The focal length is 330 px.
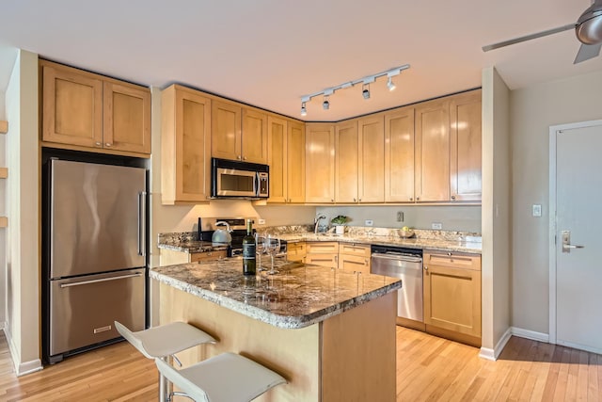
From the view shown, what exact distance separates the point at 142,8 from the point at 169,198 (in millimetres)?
1788

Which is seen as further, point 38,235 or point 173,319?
point 38,235

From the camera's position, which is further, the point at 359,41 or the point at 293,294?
the point at 359,41

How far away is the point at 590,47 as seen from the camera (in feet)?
5.94

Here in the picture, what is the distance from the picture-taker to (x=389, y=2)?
6.40 ft

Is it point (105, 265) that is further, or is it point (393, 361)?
point (105, 265)

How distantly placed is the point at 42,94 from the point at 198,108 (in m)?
1.30

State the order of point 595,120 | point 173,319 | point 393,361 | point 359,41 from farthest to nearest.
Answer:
point 595,120 → point 359,41 → point 173,319 → point 393,361

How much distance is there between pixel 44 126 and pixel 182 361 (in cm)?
224

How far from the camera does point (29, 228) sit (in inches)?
103

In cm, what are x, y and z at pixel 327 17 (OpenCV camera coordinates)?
(17, -118, 211)

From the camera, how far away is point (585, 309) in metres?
3.03

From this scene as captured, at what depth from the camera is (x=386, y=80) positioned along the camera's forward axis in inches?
124

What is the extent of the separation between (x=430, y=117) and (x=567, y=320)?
2418 mm

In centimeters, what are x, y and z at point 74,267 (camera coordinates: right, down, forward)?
(-197, 58, 285)

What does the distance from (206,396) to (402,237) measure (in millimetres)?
3452

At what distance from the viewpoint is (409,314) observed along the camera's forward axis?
353cm

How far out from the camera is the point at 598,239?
2.97 metres

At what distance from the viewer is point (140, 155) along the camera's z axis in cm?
333

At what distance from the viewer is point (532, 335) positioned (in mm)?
3299

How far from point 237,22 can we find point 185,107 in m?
1.40

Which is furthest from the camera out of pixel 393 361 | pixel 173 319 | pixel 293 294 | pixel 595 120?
pixel 595 120

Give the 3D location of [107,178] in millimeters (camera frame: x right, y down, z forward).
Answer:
(-1802, -210, 3049)
